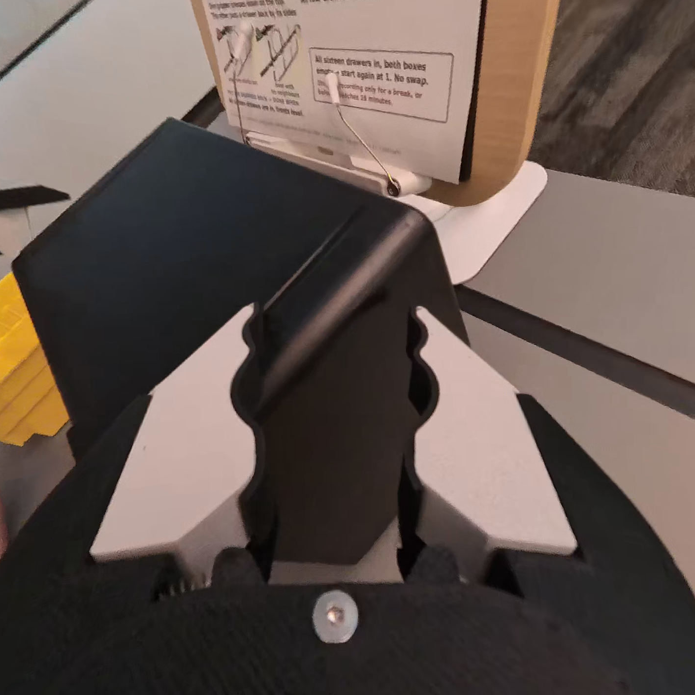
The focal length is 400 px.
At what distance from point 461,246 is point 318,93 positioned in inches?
7.55

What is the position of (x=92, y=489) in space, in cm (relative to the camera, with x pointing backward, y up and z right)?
(-7.0, -2.5, -4.6)

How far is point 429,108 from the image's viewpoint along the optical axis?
235mm

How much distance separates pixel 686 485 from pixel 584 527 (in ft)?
0.851

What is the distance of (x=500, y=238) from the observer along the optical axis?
0.384 m

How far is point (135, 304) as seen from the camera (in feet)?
0.623

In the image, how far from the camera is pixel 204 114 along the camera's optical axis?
8.752 ft

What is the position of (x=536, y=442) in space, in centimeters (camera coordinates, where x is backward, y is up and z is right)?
(-8.0, -1.9, 3.8)

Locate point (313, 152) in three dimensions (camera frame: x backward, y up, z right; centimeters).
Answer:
(-33.6, 16.8, -3.0)

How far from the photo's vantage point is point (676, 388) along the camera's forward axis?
0.277m

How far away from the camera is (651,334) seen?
0.298 m

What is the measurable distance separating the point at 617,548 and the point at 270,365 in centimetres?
10.9

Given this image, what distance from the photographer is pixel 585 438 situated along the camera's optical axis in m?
0.284

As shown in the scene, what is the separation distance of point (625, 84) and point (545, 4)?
5.359ft

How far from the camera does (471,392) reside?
0.093 meters

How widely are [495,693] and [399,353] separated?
5.59 inches

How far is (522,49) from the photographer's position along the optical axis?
187 mm
